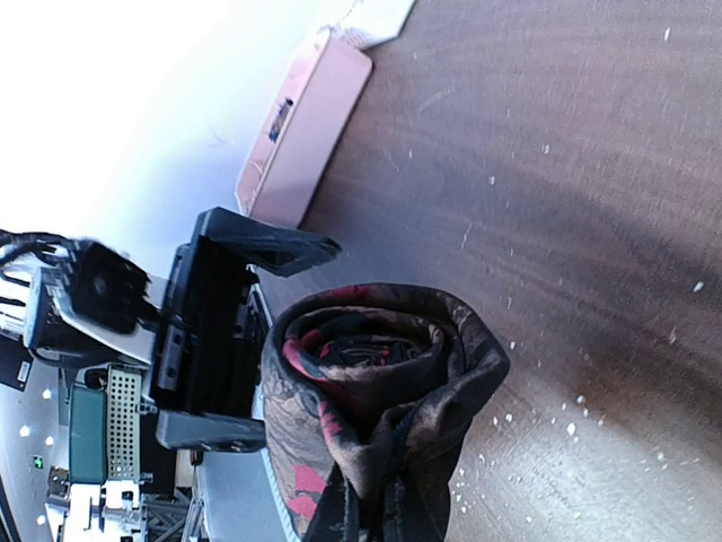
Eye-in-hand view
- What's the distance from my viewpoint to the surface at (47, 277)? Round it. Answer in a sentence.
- The distance between the lens and the surface at (47, 277) is 12 cm.
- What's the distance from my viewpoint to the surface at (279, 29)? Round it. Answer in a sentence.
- The distance between the lens and the surface at (279, 29) is 63 cm.
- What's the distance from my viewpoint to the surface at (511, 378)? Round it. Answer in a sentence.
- The distance between the lens and the surface at (511, 378) is 20 cm.
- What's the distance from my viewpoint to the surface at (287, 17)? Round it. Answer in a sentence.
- The distance between the lens and the surface at (287, 17) is 62 cm.
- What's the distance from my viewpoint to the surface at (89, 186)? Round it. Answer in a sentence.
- The distance between the lens and the surface at (89, 186) is 59 cm.
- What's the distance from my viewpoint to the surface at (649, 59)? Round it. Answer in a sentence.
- The distance between the lens and the surface at (649, 59) is 16 cm.
